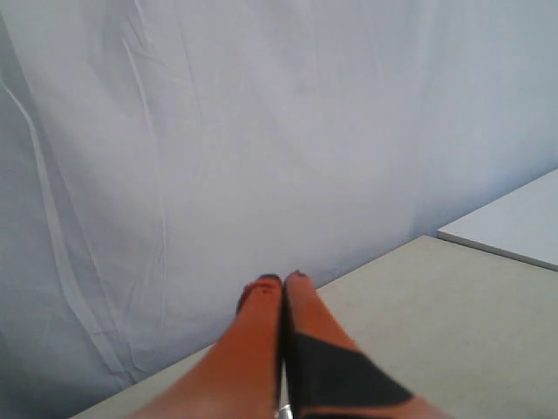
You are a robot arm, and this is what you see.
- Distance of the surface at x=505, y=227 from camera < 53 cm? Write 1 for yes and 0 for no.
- 0
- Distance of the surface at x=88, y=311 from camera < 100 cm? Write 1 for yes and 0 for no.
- 1
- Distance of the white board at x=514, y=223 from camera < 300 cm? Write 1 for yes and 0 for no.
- 1
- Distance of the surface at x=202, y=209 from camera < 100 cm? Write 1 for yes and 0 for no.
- 1
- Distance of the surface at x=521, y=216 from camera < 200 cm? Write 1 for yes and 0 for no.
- 1
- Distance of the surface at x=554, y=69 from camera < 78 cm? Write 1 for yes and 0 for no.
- 0
